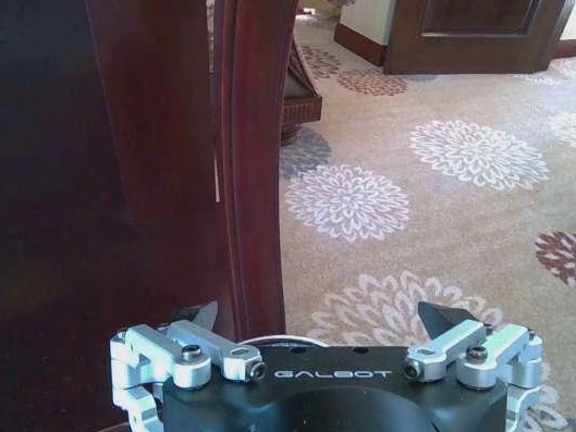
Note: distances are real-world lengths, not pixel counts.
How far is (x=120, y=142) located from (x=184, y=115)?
0.407ft

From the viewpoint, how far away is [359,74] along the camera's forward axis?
186.2 centimetres

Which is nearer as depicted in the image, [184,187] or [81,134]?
[81,134]

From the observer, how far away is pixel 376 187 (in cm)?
116.5

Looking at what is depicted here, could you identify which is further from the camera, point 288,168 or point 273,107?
point 288,168

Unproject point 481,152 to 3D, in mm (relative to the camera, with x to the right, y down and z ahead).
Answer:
(626, -205, 1353)

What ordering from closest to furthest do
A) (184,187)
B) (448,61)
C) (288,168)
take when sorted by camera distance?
(184,187) → (288,168) → (448,61)

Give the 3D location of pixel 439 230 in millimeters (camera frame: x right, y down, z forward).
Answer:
(370, 34, 1033)

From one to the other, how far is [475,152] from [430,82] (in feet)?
2.037

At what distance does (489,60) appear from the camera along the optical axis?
1922mm

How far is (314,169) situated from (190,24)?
0.612m

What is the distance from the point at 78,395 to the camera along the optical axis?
1.954 feet

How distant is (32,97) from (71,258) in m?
0.288

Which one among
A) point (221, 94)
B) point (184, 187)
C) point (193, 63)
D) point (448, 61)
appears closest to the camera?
point (221, 94)

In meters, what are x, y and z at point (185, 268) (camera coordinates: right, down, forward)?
(-0.189, 0.096, 0.794)

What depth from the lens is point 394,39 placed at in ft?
5.934

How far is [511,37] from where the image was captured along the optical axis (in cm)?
187.5

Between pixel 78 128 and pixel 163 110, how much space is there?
0.477 feet

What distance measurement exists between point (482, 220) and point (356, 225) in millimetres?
332

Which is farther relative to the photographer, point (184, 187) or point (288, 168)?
point (288, 168)

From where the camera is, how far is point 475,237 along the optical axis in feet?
3.331

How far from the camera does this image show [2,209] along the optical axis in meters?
0.756

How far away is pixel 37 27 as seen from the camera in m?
0.611
